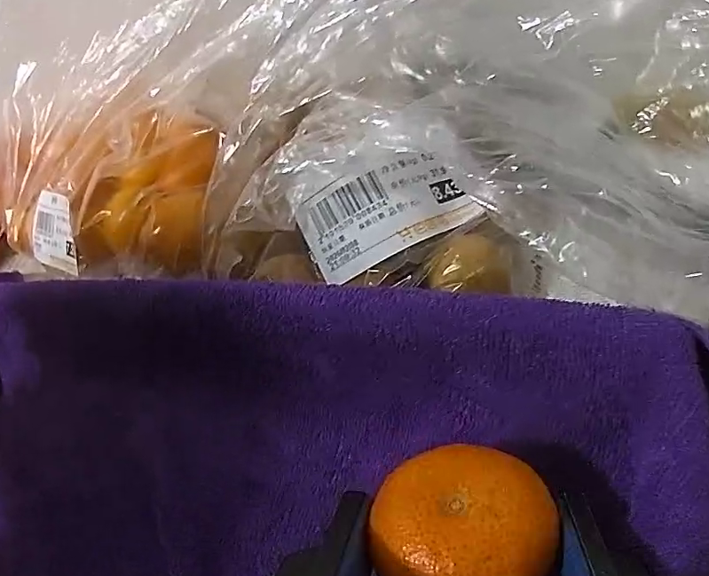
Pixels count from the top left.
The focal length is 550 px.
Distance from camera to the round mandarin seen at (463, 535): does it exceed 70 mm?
Yes.

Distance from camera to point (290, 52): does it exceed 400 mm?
No.

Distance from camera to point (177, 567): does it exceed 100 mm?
Yes.

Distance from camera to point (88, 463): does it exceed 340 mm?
No.

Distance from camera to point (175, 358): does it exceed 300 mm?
No.

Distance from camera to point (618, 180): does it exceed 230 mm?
No.

